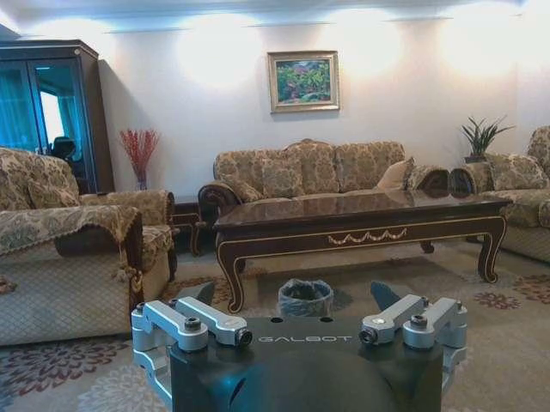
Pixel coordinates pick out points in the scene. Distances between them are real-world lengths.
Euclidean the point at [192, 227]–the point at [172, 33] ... 2.2 metres
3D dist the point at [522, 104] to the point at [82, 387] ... 5.0 metres
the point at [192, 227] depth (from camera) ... 3.1 metres
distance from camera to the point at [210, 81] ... 3.7 metres
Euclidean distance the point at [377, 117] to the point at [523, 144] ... 1.8 metres
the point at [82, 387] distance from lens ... 1.3 metres
